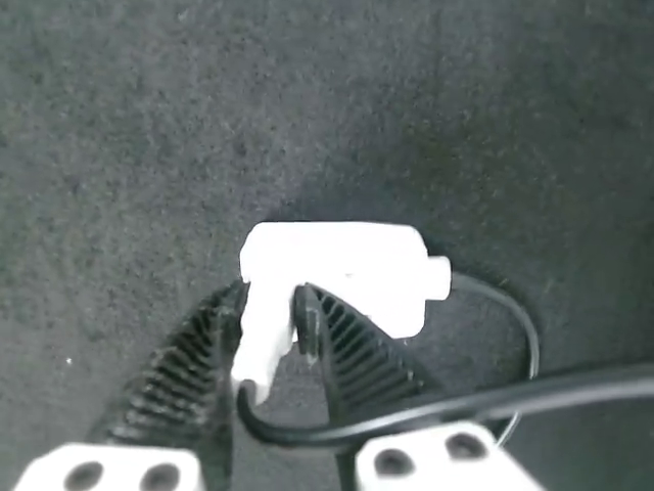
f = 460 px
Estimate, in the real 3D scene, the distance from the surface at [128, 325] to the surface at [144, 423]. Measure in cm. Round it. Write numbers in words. Fifteen centimetres
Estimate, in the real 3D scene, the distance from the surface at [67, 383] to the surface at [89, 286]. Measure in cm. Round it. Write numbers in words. Six centimetres
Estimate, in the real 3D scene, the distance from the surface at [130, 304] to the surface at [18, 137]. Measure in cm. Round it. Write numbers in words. Eight centimetres
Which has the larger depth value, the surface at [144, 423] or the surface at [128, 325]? The surface at [128, 325]
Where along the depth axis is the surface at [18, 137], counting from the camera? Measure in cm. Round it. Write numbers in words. Eighteen centimetres
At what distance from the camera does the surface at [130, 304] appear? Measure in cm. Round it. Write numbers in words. Twenty-one centimetres
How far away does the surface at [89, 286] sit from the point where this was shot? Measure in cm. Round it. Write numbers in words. Twenty-one centimetres
